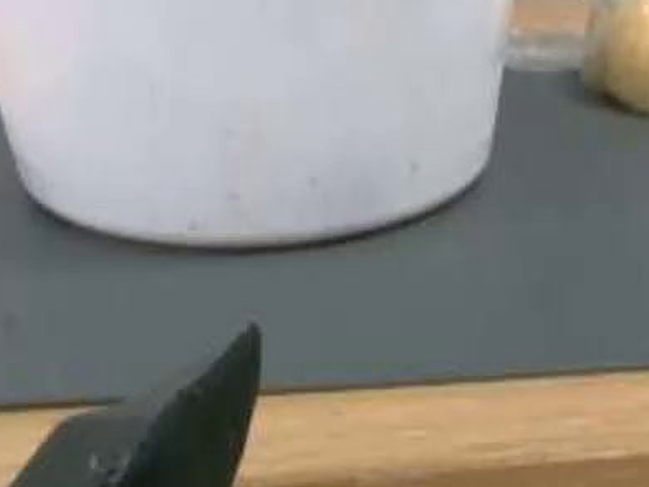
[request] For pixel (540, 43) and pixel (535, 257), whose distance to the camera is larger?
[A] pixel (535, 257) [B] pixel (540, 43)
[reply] B
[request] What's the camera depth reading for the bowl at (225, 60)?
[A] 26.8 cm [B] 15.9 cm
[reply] A
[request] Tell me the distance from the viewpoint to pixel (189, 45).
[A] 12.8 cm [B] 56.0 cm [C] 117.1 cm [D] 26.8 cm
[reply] D
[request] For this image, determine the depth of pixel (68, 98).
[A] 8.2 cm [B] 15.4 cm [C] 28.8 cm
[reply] C
